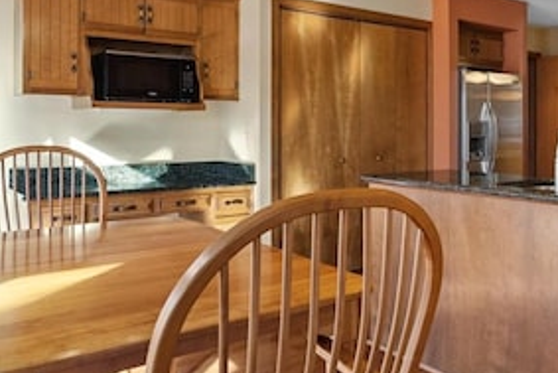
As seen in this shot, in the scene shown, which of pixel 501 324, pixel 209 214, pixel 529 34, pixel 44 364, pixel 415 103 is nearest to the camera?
pixel 44 364

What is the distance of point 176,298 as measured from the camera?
848 mm

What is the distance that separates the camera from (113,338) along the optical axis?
4.21 feet

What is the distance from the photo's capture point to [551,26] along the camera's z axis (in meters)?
6.43

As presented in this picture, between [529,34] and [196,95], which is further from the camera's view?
[529,34]

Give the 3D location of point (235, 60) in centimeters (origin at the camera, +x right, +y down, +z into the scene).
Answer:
(-29, -91, 432)

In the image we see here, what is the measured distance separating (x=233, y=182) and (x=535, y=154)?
3.88m

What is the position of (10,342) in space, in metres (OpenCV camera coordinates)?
(-0.49, 0.28, 1.32)

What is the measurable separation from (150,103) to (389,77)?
1895mm

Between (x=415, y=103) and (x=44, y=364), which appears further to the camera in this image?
(x=415, y=103)

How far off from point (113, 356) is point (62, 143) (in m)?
3.01

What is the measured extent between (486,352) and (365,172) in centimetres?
241

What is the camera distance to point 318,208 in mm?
908

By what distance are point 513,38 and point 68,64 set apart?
12.8 ft

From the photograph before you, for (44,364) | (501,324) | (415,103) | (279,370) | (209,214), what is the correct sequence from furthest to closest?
(415,103), (209,214), (501,324), (44,364), (279,370)

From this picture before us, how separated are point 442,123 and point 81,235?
11.4 ft

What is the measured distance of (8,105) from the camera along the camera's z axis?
153 inches

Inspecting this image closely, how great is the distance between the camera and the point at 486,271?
8.15ft

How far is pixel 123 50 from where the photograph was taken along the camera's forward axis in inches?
154

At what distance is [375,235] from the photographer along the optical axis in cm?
305

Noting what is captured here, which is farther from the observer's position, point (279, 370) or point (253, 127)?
point (253, 127)

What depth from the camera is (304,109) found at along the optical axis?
438 cm

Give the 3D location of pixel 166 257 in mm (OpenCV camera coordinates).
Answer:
(-317, 203, 1958)
